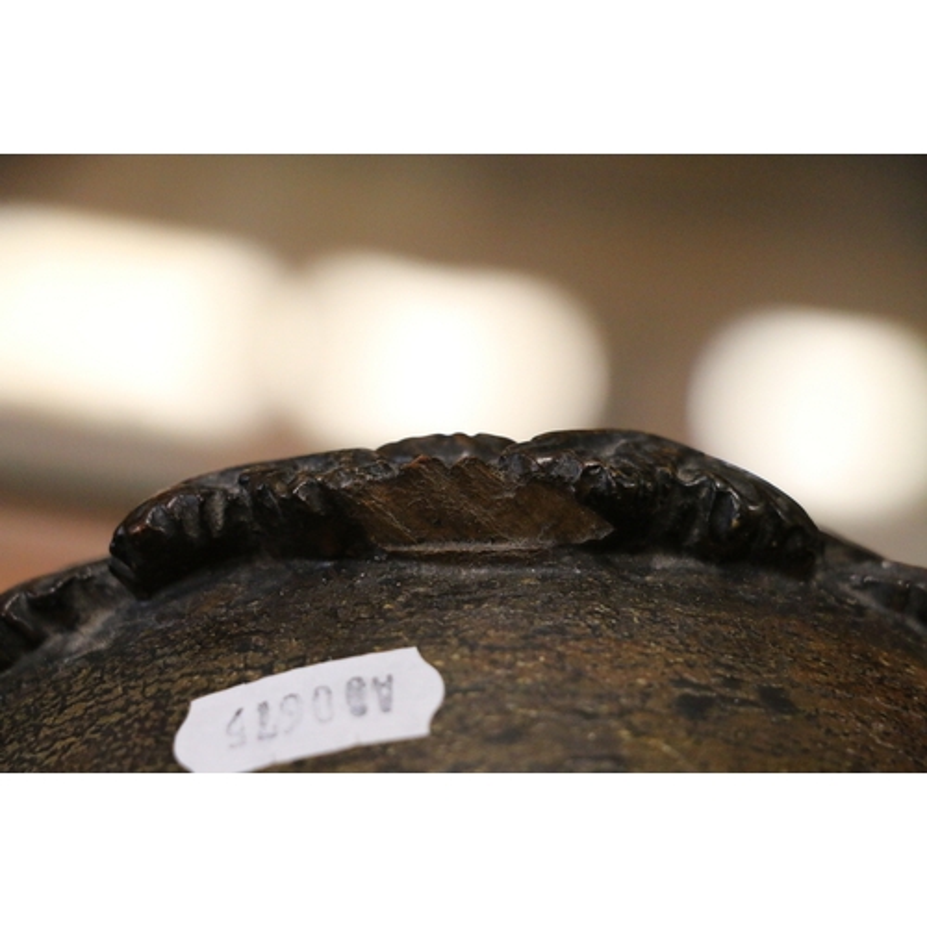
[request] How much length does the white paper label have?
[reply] 2.5 cm
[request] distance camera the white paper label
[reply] 14.8 cm
